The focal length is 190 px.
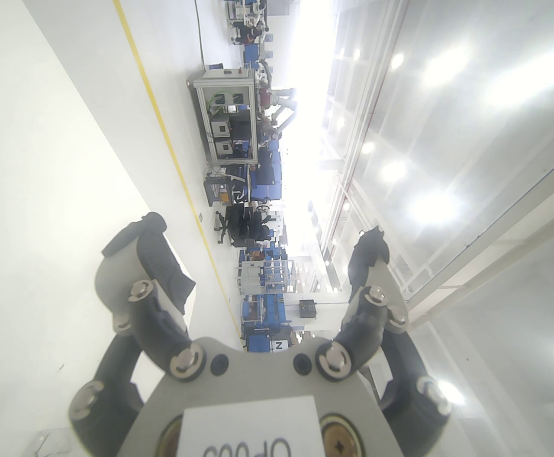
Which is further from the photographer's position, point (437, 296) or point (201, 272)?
point (437, 296)

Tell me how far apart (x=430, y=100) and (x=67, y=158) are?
5.677 m

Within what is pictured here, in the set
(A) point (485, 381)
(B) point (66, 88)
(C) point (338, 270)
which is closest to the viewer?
(B) point (66, 88)

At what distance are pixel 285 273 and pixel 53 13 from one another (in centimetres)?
645.3

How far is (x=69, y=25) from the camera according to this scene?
1060 millimetres

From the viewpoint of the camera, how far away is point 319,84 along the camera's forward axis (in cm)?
584.5

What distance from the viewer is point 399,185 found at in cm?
489.6

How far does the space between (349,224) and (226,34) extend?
6.425 meters

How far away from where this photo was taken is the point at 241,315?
6190mm

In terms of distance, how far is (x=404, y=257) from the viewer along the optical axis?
505.6cm

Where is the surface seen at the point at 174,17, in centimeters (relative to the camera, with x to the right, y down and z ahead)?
(-107.8, -244.0, 225.4)

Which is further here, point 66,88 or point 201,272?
point 201,272

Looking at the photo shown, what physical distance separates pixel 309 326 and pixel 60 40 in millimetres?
7467

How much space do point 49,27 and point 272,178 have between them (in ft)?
8.731

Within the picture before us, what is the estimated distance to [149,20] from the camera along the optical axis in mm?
1808

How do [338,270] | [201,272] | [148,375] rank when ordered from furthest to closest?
[338,270]
[201,272]
[148,375]

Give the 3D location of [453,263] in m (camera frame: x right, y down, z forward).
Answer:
(3.632, 0.714, 3.743)

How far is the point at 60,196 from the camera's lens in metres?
0.323

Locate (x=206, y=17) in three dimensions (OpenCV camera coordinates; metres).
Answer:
(-1.028, -3.565, 3.294)

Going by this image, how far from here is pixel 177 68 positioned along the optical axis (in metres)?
2.315

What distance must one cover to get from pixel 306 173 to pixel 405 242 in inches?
139.22

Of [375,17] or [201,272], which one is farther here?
[375,17]

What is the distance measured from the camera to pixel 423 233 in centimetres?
440.9
